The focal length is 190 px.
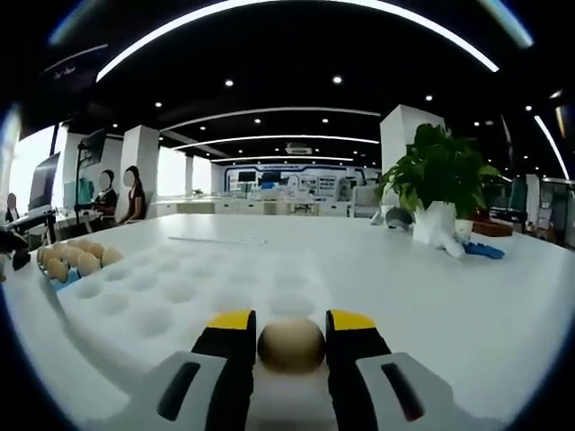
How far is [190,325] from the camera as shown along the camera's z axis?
11.4 cm

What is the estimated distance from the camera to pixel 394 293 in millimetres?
220

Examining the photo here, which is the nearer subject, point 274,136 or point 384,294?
point 384,294

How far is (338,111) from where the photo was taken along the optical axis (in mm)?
3734

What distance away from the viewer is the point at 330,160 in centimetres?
573.2

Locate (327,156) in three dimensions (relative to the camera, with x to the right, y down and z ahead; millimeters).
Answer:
(1168, -2112, 5728)

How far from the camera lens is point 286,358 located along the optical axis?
0.078 meters

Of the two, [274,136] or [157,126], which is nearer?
[157,126]

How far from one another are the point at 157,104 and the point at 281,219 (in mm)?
3625

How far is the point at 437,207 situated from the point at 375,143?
5964 millimetres

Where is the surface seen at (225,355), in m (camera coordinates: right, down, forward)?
(-0.025, 0.050, 0.056)

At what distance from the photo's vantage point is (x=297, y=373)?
0.078 m

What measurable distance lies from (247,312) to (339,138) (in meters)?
5.851

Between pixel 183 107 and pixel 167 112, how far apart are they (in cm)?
48.2

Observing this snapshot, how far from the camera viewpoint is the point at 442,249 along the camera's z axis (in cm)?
39.9

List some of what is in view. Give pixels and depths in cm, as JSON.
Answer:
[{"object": "potted green plant", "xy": [440, 184], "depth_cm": 35.9}, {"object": "tan egg", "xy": [291, 346], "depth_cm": 8.1}, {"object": "white egg tray", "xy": [180, 292], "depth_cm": 16.0}]

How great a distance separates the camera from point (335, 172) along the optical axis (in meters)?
5.791

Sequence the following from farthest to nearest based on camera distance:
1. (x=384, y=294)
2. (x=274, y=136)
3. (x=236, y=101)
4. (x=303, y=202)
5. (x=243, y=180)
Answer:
(x=243, y=180) > (x=274, y=136) > (x=236, y=101) > (x=303, y=202) > (x=384, y=294)
